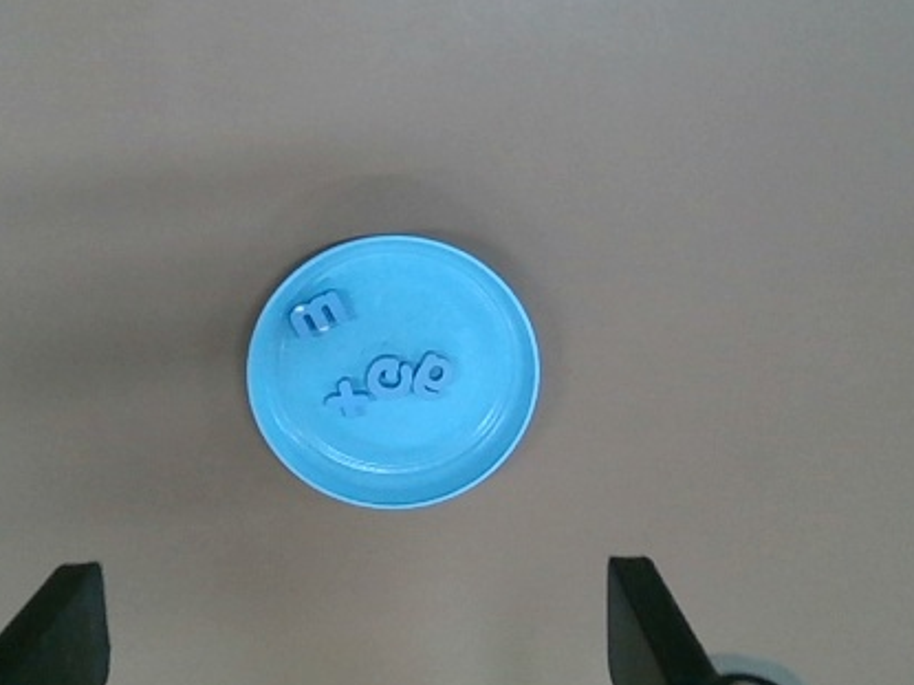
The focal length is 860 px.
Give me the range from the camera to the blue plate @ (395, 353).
I'd say 593 mm.
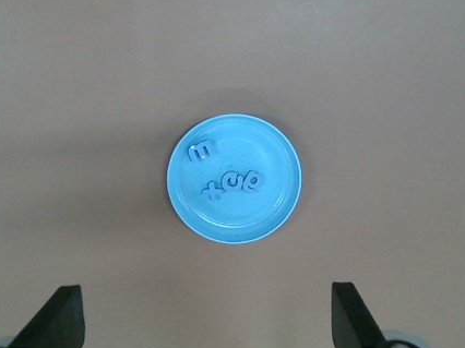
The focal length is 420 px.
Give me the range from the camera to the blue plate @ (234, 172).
I'd say 639 mm.
